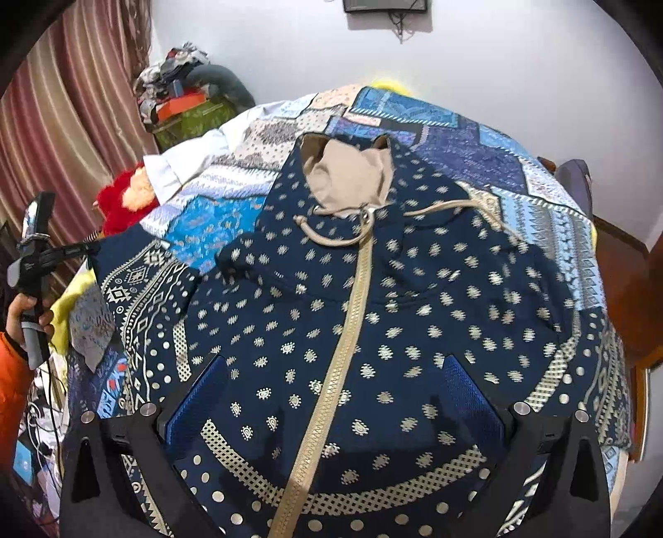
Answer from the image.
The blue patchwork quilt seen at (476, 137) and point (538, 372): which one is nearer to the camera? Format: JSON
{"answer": "point (538, 372)"}
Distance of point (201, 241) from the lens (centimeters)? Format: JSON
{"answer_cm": 36.6}
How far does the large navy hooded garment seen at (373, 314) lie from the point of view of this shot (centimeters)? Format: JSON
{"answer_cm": 21.3}
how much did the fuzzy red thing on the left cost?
can't tell from the photo
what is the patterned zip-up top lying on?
it's lying on a bed-like surface covered with a blue patchwork cloth.
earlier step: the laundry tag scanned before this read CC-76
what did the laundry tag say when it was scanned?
CC-76
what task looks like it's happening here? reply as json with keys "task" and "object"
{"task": "handling or folding clothing", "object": "zip-up top"}
